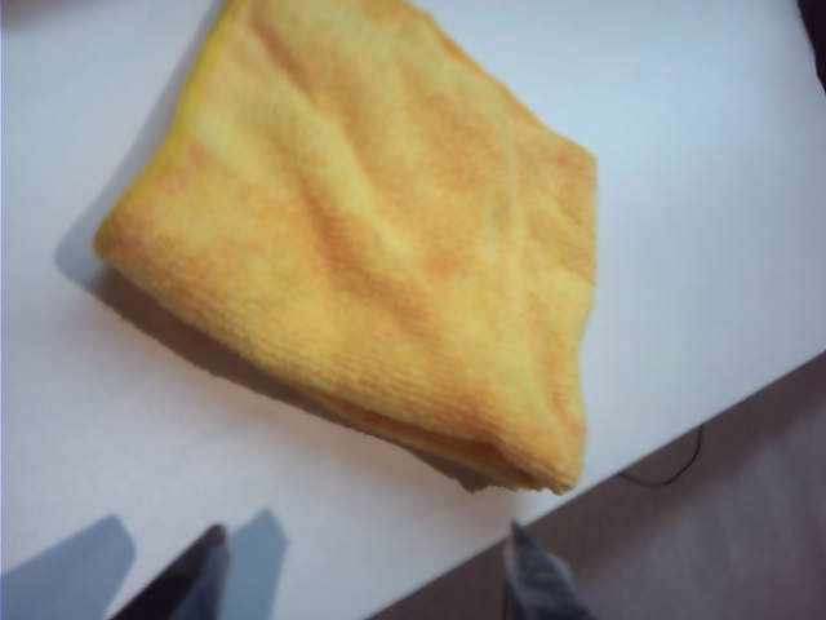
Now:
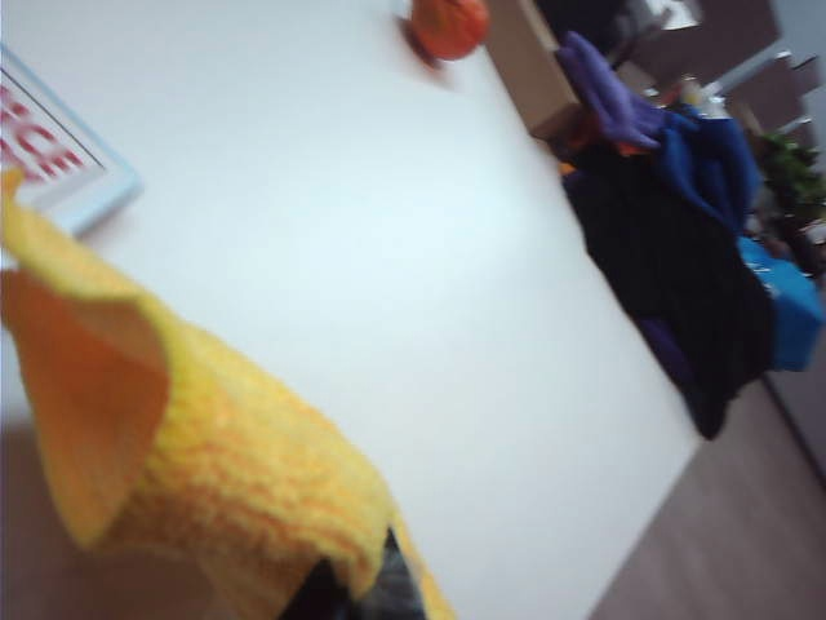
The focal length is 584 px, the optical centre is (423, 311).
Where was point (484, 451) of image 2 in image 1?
[709, 201]
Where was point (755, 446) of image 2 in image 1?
out of view
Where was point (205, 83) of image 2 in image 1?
out of view
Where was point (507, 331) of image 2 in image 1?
[737, 113]
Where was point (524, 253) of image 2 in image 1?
[757, 54]
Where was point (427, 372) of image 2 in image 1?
[663, 111]
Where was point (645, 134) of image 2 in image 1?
out of view
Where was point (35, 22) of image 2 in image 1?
out of view
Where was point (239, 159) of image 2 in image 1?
out of view
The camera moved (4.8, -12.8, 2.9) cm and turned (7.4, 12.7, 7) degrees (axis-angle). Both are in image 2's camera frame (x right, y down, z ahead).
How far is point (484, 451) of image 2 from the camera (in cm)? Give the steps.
In image 1: (709, 201)
Lens distortion: small
With the camera's turn undone = (709, 201) rotated by (-7.4, -12.7, -7) degrees = (549, 260)
Disparity in y = 260 − 451 = -191 px
Pixels from centre = 260 − 311 = -51 px
Depth = (focal length × move down − pixels from centre × move ahead) ÷ disparity = (584 × (-12.8) − (-51) × 2.9) ÷ (-191) = (-7475.2 − (-147.9)) ÷ (-191) = -7327.3 ÷ (-191) = 38.4 cm
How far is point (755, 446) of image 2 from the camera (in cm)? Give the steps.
In image 1: out of view, so can't triangulate
Estimated depth ≈ 366.4 cm
